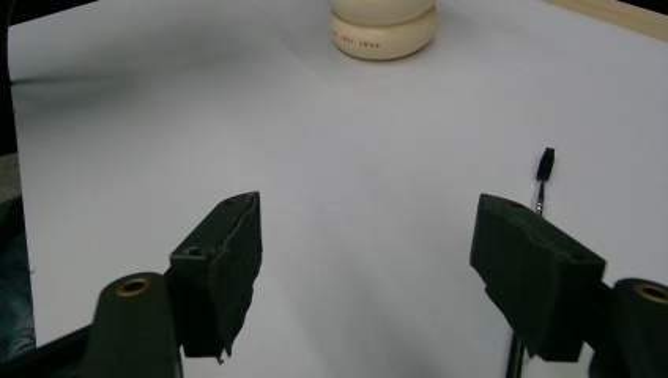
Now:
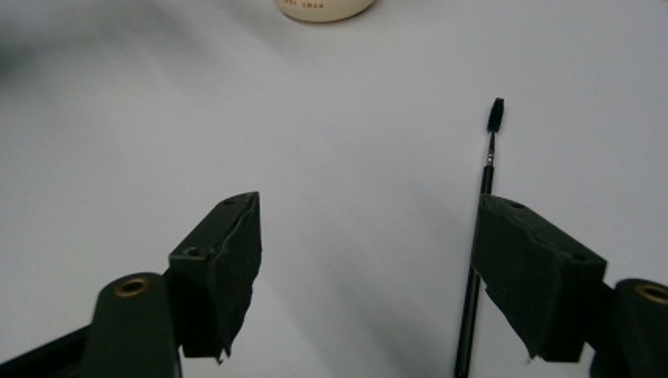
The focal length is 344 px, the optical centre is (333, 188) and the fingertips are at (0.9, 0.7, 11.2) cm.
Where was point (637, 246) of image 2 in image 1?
out of view
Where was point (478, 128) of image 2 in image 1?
[526, 175]
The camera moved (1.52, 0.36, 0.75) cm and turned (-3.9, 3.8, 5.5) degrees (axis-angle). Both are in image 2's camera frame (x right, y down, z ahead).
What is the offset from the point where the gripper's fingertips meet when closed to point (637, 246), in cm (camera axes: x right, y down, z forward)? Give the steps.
Match in image 1: out of view, so can't triangulate
Depth by eye ≈ 16.2 cm
Right of the camera ≈ 14.5 cm
Down from the camera ≈ 2.8 cm
From the fingertips = (right, down, depth) - fingertips = (14.5, 2.8, 16.2) - (0.9, 0.7, 11.2) = (13.6, 2.1, 5.0) cm
Between the fingers? no
